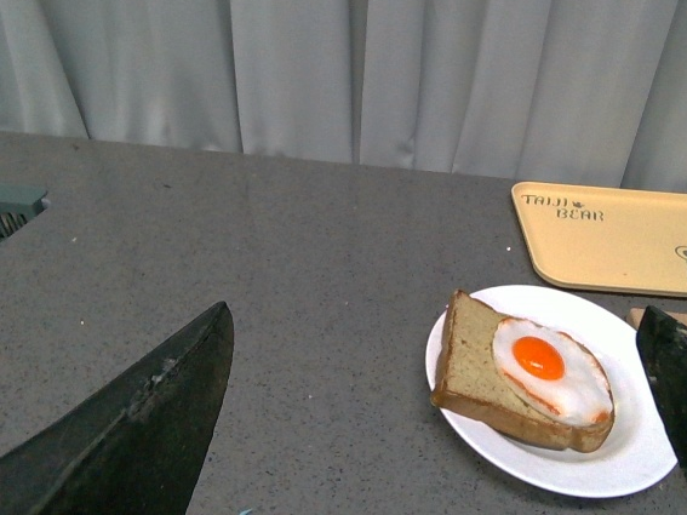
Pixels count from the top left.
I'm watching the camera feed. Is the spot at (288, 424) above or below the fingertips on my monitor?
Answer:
Below.
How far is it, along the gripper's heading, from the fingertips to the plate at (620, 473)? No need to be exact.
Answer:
0.12 m.
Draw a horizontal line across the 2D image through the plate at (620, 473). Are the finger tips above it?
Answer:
Yes.
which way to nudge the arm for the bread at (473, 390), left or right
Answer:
Right.
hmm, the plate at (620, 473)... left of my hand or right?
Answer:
Right.
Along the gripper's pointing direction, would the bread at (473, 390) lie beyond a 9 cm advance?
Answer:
Yes.
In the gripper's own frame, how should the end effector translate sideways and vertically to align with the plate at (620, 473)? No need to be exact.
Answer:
Right: 0.15 m and down: 0.24 m.
